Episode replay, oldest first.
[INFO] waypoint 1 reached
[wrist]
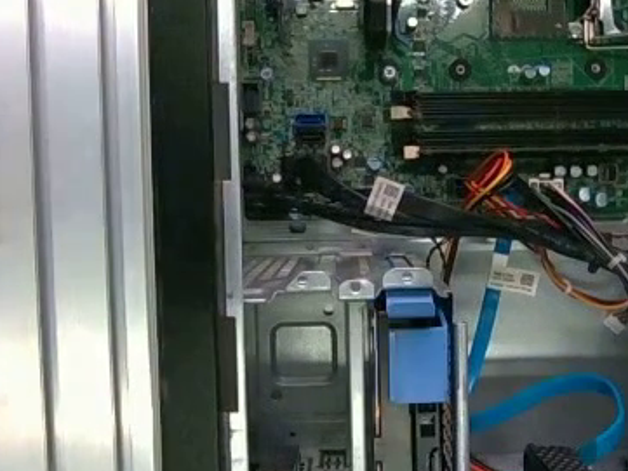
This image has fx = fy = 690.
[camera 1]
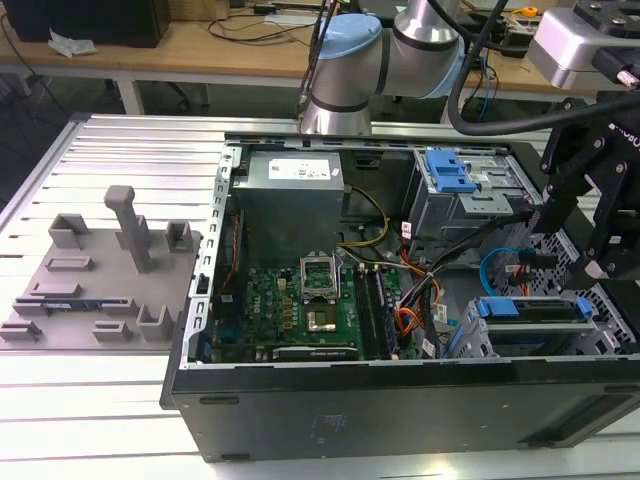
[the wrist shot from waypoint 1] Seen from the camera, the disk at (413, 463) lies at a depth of 248 millimetres.
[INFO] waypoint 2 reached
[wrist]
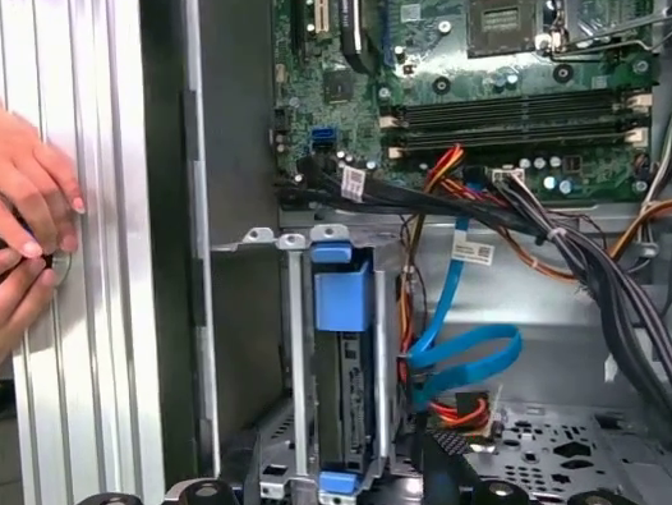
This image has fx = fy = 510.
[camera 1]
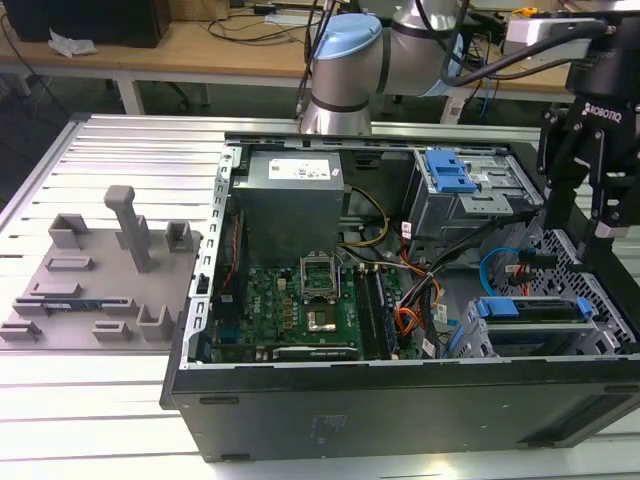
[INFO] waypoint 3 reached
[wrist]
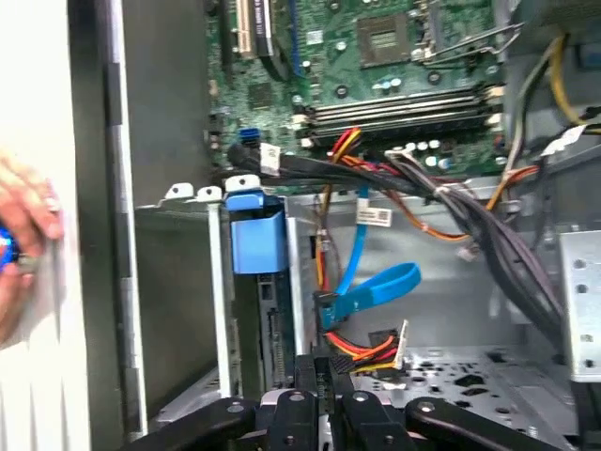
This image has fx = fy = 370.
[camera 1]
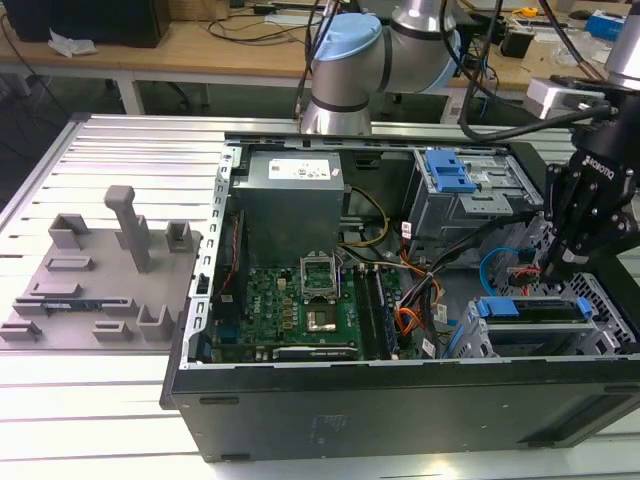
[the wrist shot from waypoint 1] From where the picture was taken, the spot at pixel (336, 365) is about 396 millimetres away.
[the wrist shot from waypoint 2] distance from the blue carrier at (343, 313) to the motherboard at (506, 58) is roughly 215 millimetres
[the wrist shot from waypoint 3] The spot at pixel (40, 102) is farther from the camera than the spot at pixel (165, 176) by 155 millimetres.
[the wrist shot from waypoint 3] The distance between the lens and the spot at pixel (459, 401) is 230 millimetres.
